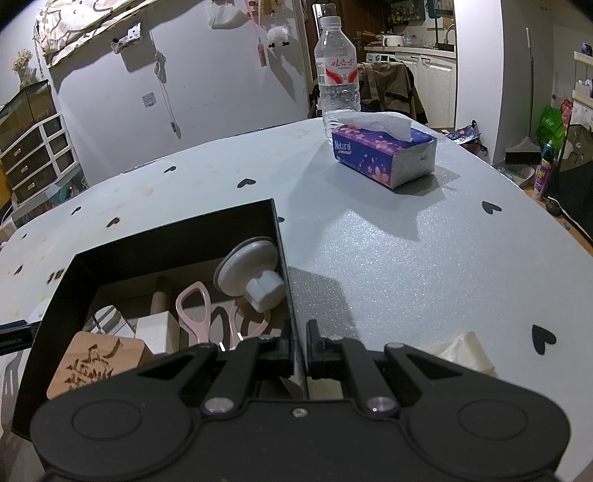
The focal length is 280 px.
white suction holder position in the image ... (248,277)
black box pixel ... (177,237)
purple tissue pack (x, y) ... (384,148)
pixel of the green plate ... Can't see any green plate
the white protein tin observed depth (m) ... White protein tin not found
